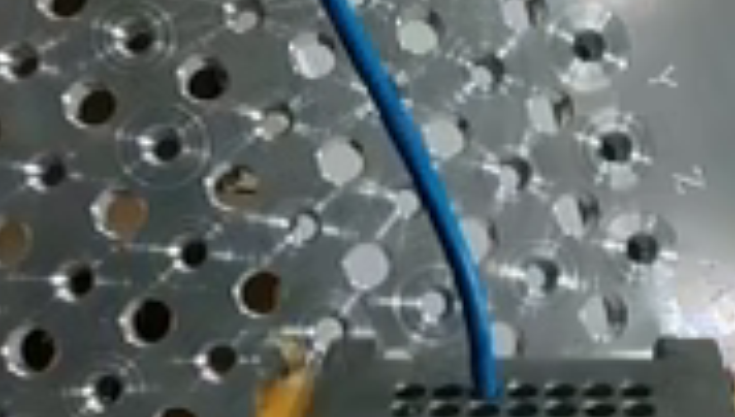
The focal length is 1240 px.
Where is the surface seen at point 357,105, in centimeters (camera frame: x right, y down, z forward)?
(-0.2, -1.9, 22.9)

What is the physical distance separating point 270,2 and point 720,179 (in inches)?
3.55

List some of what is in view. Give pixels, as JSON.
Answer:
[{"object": "cable", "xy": [365, 72]}]

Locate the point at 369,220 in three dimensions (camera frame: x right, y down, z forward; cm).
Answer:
(0.0, 0.2, 22.8)

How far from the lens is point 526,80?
0.231m

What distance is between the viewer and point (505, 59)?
0.231 m

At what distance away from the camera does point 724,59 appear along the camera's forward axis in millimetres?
233

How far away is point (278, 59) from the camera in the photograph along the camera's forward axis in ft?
0.753

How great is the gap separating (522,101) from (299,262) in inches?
2.01

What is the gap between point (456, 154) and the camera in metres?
0.230

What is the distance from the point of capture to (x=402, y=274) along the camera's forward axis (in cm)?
22.7

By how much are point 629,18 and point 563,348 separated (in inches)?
2.51

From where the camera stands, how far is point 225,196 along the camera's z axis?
0.227 metres

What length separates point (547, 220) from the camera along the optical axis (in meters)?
0.229
